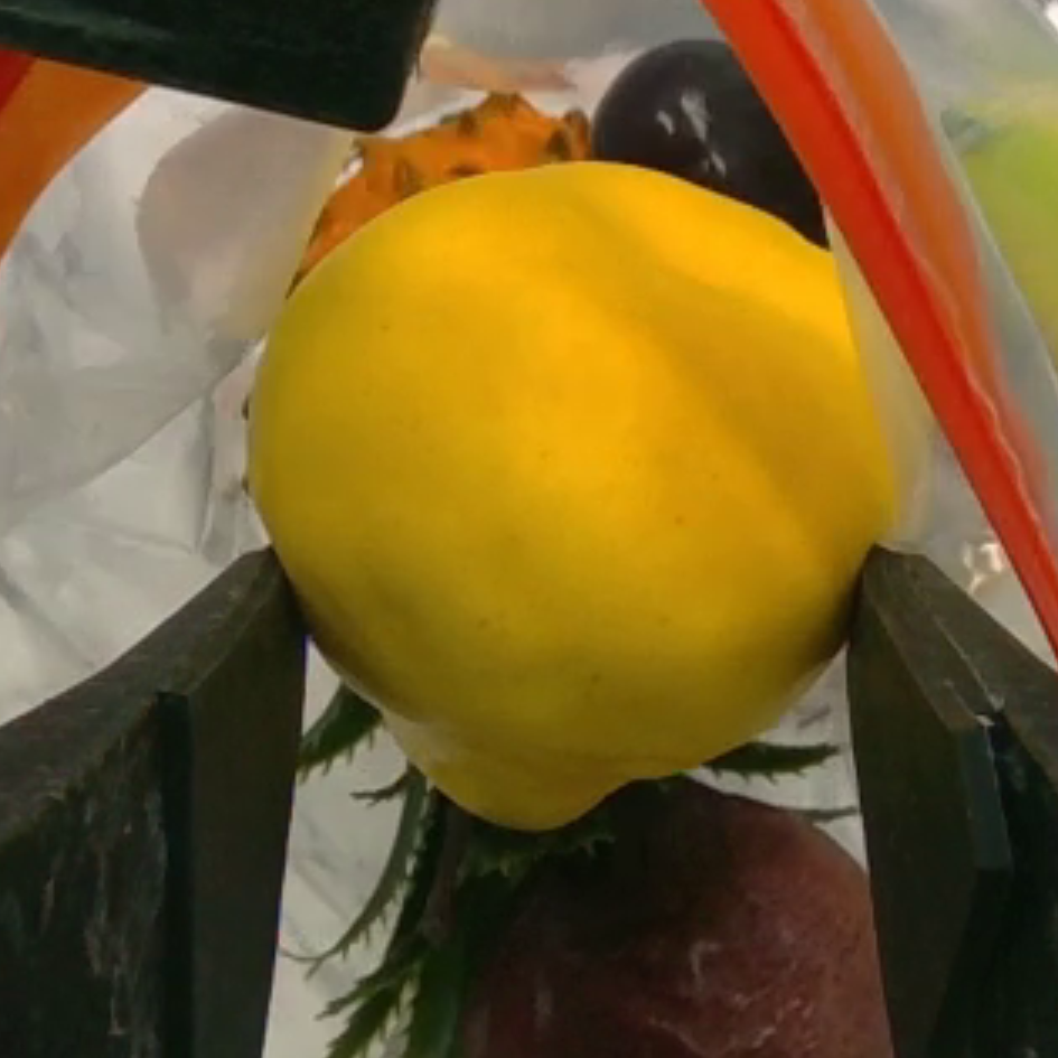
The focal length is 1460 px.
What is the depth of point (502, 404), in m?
0.125
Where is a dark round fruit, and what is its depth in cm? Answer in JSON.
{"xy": [690, 125], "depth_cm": 21.1}
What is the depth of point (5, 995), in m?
0.070
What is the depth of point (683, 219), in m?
0.144
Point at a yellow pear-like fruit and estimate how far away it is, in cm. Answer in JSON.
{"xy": [569, 475], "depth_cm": 12.4}
